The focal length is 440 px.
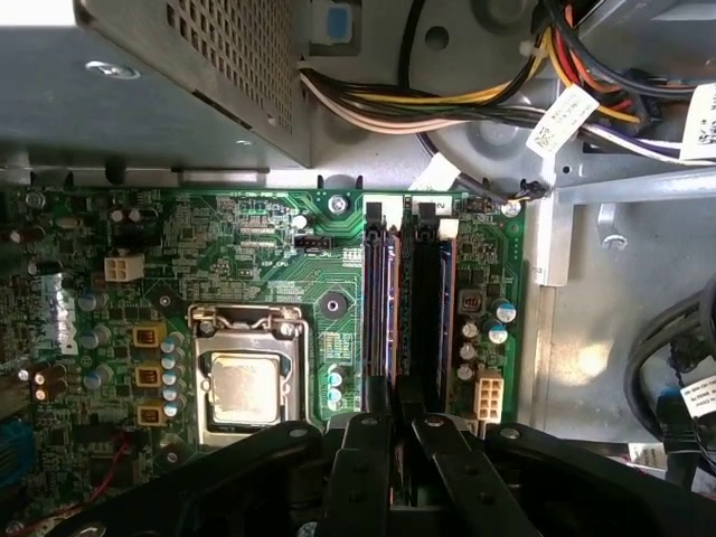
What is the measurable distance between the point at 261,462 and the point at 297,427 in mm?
17

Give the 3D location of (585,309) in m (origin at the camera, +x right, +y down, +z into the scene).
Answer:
(0.106, 0.017, 0.205)

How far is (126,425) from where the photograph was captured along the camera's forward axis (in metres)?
0.205

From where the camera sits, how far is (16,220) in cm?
19.2

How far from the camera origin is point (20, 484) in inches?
8.24

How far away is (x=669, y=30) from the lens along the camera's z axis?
0.433 ft

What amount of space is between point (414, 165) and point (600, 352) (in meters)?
0.125

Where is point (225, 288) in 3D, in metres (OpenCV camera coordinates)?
(-0.059, 0.006, 0.194)

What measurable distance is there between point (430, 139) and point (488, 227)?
45 mm

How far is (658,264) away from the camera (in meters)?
0.202

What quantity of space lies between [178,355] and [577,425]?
0.191 m

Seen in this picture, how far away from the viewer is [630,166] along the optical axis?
18.3 cm

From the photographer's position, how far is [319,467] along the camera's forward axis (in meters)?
0.106

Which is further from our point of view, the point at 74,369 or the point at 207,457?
the point at 74,369

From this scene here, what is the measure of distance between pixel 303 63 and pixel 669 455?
21.3 centimetres

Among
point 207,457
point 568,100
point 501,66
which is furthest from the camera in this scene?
point 501,66

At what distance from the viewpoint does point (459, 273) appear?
18.8 centimetres

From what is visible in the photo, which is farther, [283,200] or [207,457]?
[283,200]

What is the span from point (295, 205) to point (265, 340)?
0.197 ft

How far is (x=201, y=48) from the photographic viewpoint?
0.245 feet

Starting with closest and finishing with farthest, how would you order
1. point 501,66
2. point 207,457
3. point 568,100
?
point 207,457
point 568,100
point 501,66

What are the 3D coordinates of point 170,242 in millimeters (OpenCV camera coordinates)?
(-82, -14, 192)
